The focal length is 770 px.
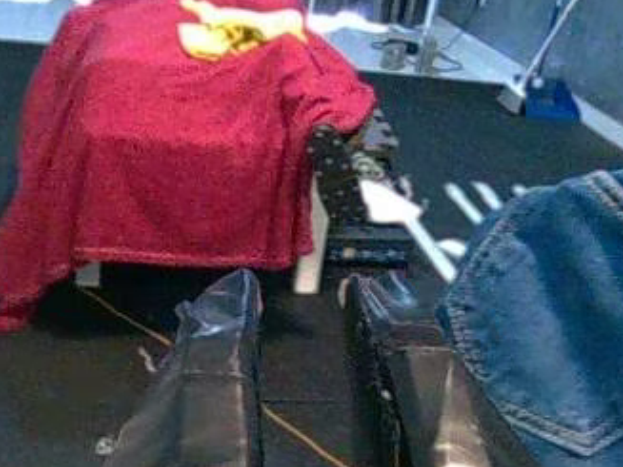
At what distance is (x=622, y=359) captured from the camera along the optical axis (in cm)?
37.2

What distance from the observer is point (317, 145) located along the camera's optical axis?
1.223 metres

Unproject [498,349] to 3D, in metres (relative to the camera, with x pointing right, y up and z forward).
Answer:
(0.091, -0.057, 0.392)

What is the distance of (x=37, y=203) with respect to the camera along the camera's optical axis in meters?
1.274

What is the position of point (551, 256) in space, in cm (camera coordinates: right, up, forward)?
(11.5, -1.1, 38.8)

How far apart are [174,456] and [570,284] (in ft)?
1.119

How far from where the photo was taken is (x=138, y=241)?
1.257 m

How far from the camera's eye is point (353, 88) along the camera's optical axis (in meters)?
1.425

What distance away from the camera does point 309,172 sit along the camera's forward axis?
1.266 metres

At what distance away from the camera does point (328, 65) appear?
1449mm

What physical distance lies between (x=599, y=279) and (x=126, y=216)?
3.187ft

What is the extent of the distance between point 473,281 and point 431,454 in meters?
0.337

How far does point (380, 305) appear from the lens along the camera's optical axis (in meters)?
0.088

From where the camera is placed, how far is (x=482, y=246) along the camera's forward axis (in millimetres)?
404

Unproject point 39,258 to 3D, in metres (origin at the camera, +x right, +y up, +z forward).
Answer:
(-0.475, -0.044, 1.294)

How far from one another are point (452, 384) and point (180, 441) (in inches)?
1.09

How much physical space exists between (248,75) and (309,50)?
0.456 ft
